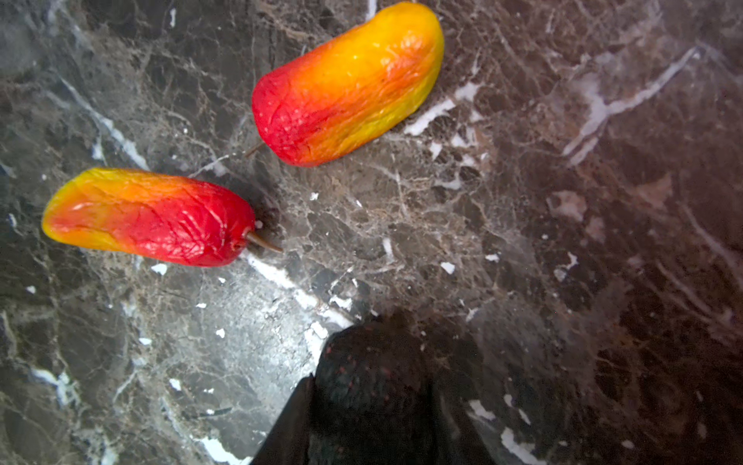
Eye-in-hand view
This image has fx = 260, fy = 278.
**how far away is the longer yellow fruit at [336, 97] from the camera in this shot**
3.9 in

